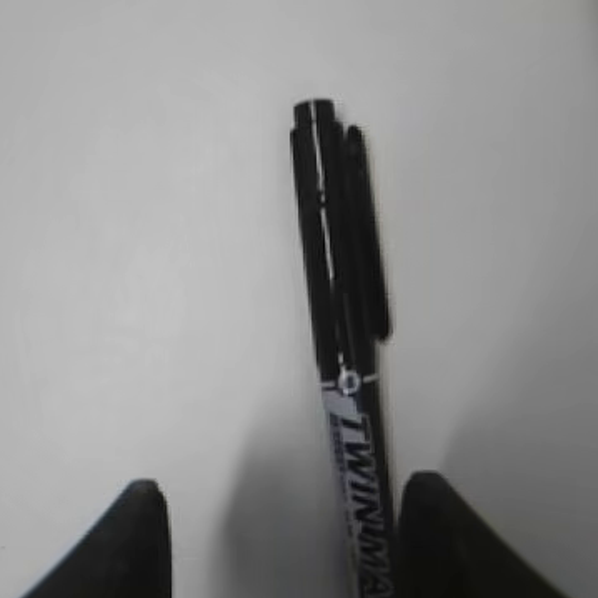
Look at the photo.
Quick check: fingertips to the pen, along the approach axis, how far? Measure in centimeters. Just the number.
4

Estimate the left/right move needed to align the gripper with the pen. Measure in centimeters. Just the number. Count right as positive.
+1

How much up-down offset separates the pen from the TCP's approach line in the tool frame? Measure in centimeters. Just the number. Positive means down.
-4

